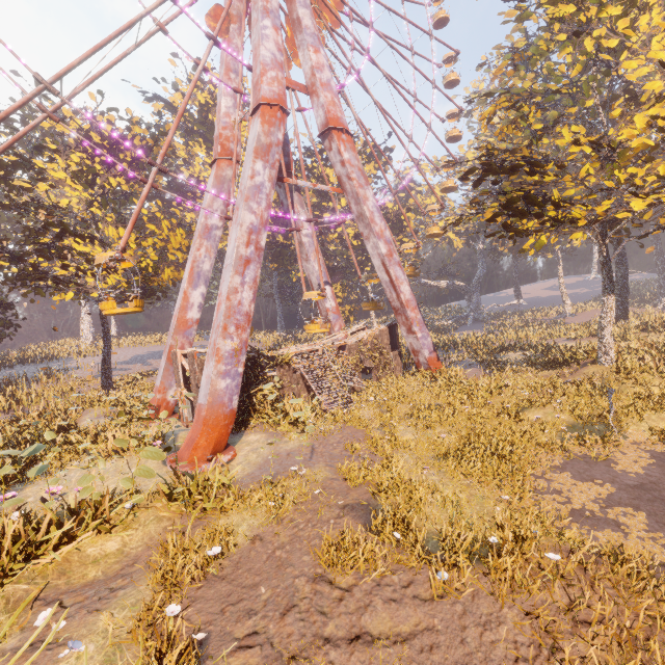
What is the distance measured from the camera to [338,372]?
704 inches

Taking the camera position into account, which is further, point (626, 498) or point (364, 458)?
point (364, 458)

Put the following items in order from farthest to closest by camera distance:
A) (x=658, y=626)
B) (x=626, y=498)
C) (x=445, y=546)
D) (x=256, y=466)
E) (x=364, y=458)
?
(x=256, y=466) → (x=364, y=458) → (x=626, y=498) → (x=445, y=546) → (x=658, y=626)

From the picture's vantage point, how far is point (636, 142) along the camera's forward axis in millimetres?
13086

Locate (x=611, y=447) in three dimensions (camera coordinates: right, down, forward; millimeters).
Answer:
(9282, 3820, 11062)

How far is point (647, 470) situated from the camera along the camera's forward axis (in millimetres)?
9523

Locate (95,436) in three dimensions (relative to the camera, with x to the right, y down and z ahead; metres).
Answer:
(-10.67, 4.69, 14.95)

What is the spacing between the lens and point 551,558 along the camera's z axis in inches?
215

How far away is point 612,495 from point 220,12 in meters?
28.6

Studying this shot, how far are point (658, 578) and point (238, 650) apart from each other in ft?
23.0

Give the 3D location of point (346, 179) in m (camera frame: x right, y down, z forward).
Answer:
(0.82, -8.92, 19.36)

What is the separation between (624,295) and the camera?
2839 cm

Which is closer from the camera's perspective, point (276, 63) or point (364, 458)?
point (364, 458)

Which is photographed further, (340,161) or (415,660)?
(340,161)

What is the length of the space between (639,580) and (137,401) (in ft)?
80.5

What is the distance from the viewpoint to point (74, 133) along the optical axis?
14898 mm

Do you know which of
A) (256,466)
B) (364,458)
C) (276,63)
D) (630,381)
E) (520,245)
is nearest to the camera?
(364,458)

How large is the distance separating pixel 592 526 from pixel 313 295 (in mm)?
16582

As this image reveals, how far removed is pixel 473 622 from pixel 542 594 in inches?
49.1

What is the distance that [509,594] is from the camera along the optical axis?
5324mm

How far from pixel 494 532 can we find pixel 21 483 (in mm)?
15362

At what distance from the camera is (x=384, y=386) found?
20.2m

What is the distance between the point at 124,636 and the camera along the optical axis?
514 cm
